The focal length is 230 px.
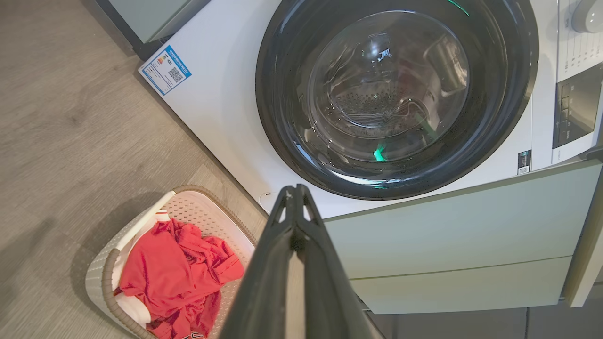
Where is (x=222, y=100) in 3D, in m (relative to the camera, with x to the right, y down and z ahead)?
(-0.172, -0.137, 0.510)

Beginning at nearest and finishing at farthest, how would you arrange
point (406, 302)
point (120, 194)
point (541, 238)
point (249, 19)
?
point (249, 19) < point (120, 194) < point (541, 238) < point (406, 302)

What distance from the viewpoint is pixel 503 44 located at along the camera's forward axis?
12.69 inches

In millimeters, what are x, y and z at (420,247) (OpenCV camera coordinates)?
(394, 281, 751)

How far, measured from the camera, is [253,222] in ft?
2.385

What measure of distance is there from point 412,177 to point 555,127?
271 millimetres

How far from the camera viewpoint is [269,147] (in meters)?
0.565

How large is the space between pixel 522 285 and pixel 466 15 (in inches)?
38.45

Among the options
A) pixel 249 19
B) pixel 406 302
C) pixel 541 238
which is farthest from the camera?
pixel 406 302

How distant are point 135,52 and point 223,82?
262mm

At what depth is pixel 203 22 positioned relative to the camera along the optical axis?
0.411 metres

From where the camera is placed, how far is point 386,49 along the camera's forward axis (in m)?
0.400

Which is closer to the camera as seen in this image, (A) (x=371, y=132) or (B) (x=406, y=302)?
(A) (x=371, y=132)

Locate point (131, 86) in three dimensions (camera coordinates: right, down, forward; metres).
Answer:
(-0.386, -0.174, 0.515)

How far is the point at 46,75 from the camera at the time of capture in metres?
0.386

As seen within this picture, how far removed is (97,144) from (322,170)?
17.92 inches

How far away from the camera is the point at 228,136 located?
1.886 feet

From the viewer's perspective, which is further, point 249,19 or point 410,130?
point 410,130

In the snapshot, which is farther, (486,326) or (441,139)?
(486,326)

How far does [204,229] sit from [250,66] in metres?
0.352

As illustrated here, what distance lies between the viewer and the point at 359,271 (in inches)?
36.58

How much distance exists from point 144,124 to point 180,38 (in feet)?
0.691

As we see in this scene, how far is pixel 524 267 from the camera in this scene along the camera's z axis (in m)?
0.715
